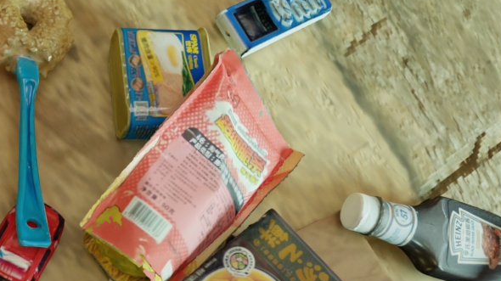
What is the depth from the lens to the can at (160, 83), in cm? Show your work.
Edge pixels: (146, 29), (146, 139)
True span parallel to the image plane ≈ 10.1 cm
Span in the image = 139 - 29 = 110 px
Focal length ≈ 780 px
Distance = focal length × true span / span in the image = 780 × 10.1 / 110 = 71.6 cm
